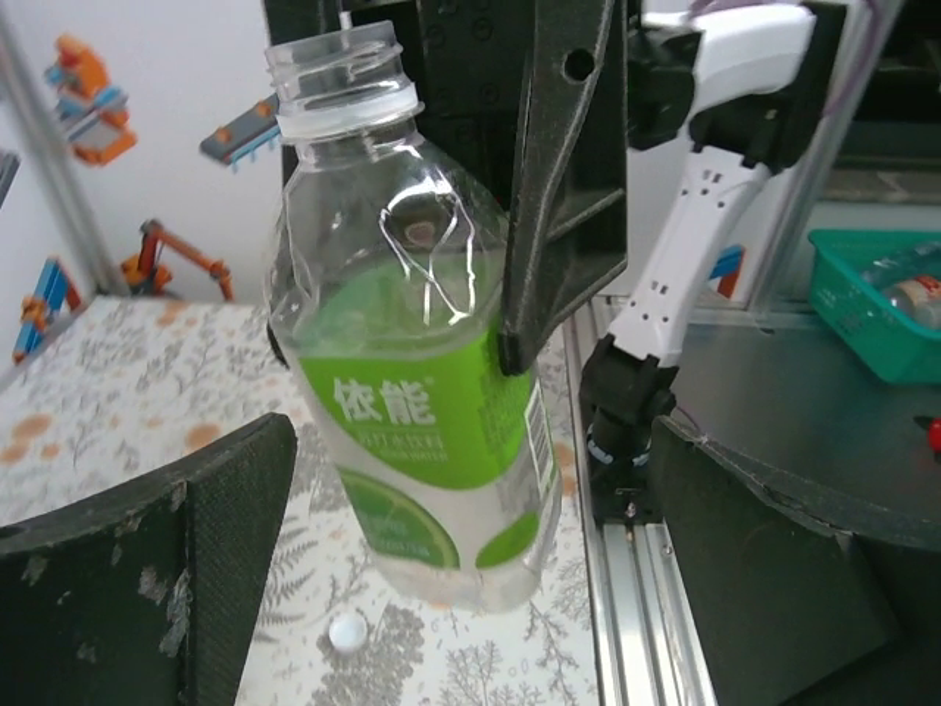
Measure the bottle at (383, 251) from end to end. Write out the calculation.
Actual span ≈ 15.8 cm
Endpoints: (338, 32), (457, 605)
Span in the image = sqrt((457 - 338)^2 + (605 - 32)^2) = 585 px
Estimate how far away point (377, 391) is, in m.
0.14
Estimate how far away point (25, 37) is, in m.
0.71
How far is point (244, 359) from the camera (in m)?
0.76
